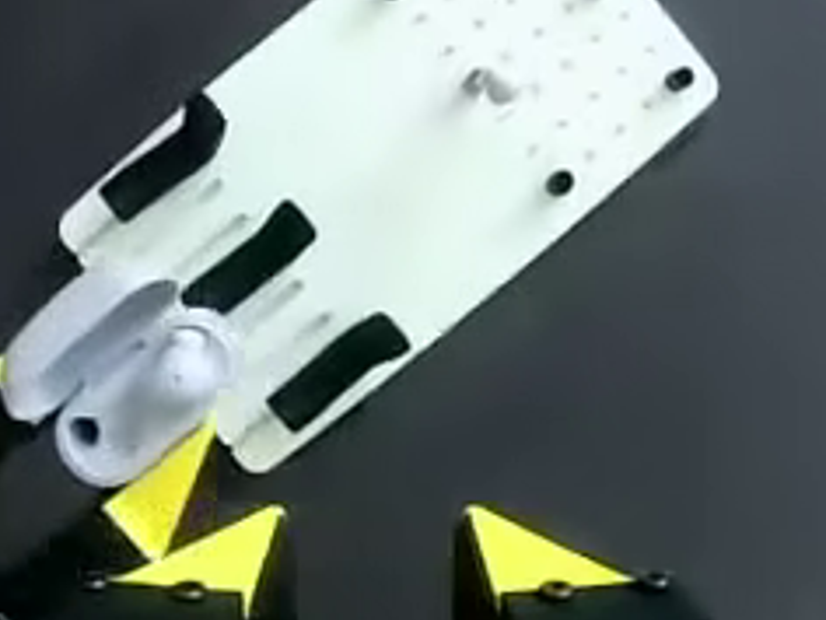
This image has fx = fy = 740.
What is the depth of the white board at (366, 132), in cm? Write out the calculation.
Real span ~ 15.7 cm
Endpoints: (280, 29), (496, 287)
Apparent span = sqrt((496 - 280)**2 + (287 - 29)**2) = 336 px
Depth = focal length * real span / apparent span = 740 * 15.7 / 336 = 34.6 cm
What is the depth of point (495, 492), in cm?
34.9
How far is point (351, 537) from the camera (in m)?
0.348
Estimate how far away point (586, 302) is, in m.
0.346
